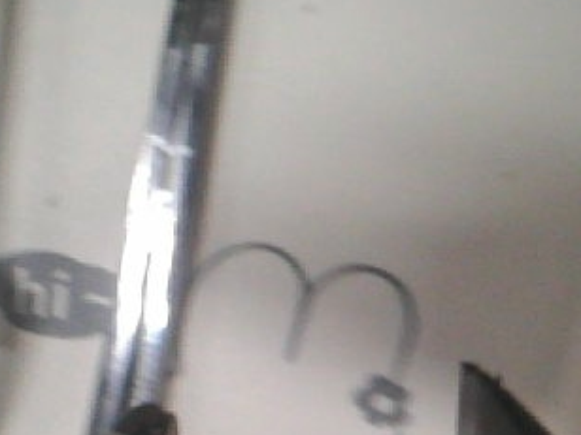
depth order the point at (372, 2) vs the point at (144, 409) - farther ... The point at (372, 2)
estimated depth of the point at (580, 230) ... 17.6 cm
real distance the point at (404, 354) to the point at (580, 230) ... 4.2 cm
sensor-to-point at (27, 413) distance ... 19.9 cm
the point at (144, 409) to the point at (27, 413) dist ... 10.0 cm
